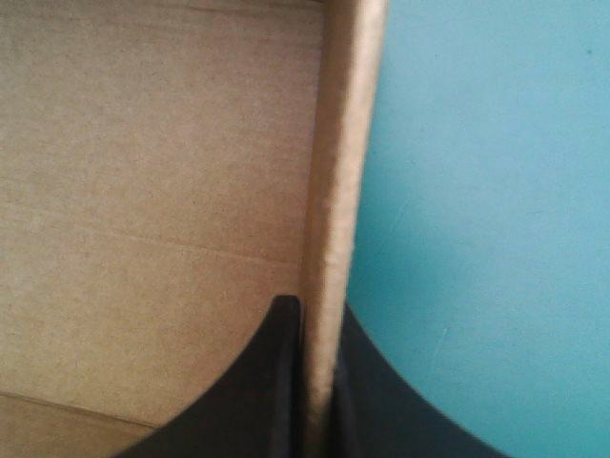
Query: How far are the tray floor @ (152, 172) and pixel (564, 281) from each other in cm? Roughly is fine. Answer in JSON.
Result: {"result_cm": 17}
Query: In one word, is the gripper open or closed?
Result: Closed
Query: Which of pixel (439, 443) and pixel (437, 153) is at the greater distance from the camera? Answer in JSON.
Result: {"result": "pixel (437, 153)"}
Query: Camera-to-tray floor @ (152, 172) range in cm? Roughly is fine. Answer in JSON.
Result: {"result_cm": 18}
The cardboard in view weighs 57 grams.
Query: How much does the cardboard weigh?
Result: The cardboard weighs 57 grams.
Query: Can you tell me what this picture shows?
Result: It is a close-up of the dark tips of a gripper at the edge of a brown cardboard box or tray, with a plain teal-blue surface on the right.
